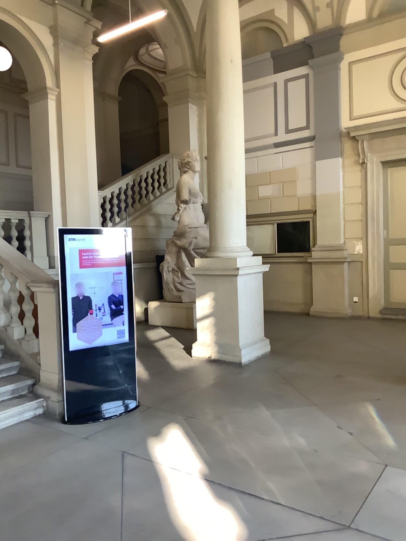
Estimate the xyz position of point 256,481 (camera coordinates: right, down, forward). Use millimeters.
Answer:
(357, 1443, 2975)

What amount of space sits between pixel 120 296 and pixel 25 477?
1.91 m

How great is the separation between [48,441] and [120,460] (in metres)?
0.77

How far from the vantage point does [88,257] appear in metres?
4.38

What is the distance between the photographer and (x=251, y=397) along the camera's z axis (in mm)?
4637

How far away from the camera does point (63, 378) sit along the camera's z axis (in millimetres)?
4238

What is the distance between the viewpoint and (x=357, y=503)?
8.89 ft

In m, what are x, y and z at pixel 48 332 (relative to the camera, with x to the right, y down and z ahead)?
(-1.53, 0.67, 4.47)

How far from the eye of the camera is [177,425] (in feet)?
13.0

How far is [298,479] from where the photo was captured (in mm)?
2982

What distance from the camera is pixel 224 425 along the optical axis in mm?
3932

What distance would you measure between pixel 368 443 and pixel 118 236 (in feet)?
9.63

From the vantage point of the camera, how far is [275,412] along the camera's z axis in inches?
165

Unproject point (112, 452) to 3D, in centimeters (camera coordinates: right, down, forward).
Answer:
(-70, 145, 347)

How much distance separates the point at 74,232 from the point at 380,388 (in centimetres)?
352

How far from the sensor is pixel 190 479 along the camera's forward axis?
9.92 feet
